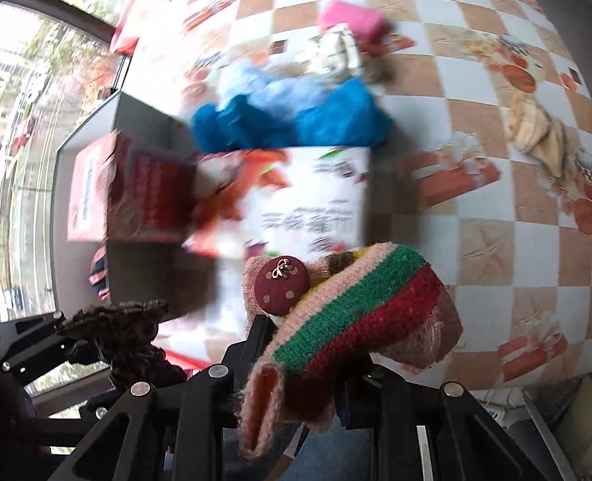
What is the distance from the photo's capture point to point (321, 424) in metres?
0.08

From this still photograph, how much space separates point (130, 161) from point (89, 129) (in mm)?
240

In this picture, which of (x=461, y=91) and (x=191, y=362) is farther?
(x=191, y=362)

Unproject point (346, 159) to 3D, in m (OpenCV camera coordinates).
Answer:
(0.036, -0.058, 0.178)

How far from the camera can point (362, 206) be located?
0.569 feet

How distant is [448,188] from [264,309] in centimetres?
19.9

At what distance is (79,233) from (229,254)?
12.7cm

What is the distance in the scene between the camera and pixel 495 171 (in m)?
0.19

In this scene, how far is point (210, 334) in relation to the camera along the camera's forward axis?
0.907ft

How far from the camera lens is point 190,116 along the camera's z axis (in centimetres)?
30.1

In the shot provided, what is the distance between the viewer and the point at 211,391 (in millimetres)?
66

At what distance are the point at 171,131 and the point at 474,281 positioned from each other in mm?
404

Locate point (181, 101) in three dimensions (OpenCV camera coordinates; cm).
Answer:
(-16.2, -20.0, 30.8)

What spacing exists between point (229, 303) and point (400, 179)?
0.706 feet

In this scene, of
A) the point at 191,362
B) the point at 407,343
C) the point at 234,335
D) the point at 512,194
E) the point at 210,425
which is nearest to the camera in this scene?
the point at 210,425

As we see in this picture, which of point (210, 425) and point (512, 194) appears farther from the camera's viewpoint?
point (512, 194)

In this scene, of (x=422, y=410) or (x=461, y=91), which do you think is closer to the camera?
(x=422, y=410)

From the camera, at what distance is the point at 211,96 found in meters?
0.29

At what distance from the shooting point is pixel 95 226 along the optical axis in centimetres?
14.1

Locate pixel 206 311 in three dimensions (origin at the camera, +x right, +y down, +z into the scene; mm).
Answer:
(-104, 81, 280)

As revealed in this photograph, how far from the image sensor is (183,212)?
214 millimetres

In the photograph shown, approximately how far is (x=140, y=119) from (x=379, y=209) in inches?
11.64

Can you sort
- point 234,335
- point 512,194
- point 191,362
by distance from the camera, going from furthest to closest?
1. point 191,362
2. point 234,335
3. point 512,194
